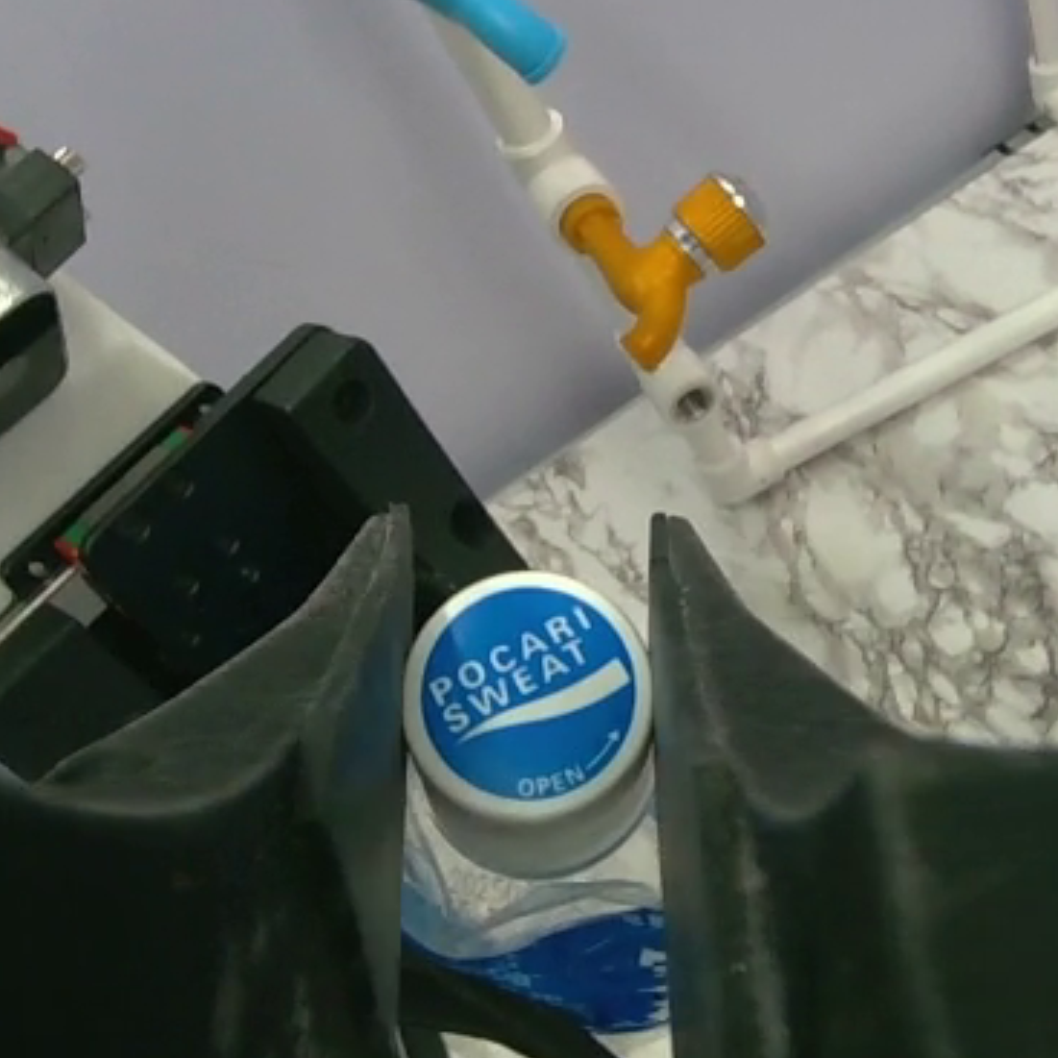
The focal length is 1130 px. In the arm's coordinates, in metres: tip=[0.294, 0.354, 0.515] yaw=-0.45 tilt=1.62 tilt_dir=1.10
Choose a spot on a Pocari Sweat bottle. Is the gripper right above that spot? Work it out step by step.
Pocari Sweat bottle: pixel (485, 673)
Where the gripper would land: below the image
Error right in the image ≈ -0.003 m
Error up in the image ≈ -0.025 m (as if seen from straight overhead; perspective puts the point's pixel above the landing spot)
Image right, in the arm's axes = (cos(yaw), sin(yaw)) = (cos(-0.45), sin(-0.45)) = (0.900, -0.435)
Image up, in the arm's axes = (-sin(yaw), cos(yaw)) = (0.435, 0.900)
Move = error right * image right + error up * image up = -0.003 * (0.900, -0.435) + (-0.025) * (0.435, 0.900) = (-0.014, -0.021) m
Target = tip + move = (0.294, 0.354) + (-0.014, -0.021) = (0.280, 0.333) m
Length of the move = sqrt((-0.014)^2 + (-0.021)^2) = 0.025 m
Lined up (within 0.02 m)? 0.025 >= 0.02, so no
